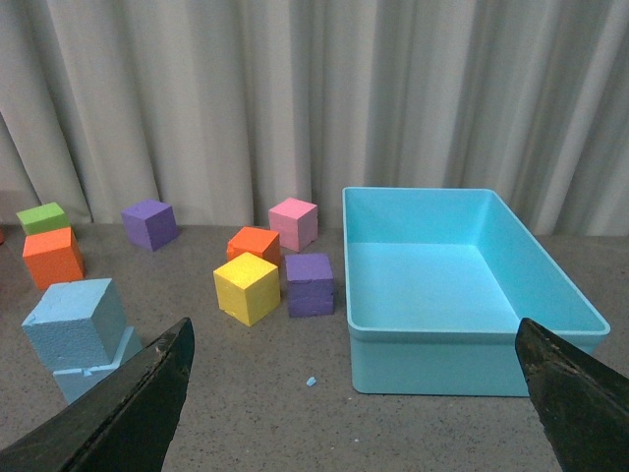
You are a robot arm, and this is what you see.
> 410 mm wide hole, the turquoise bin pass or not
yes
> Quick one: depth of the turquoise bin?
about 351 mm
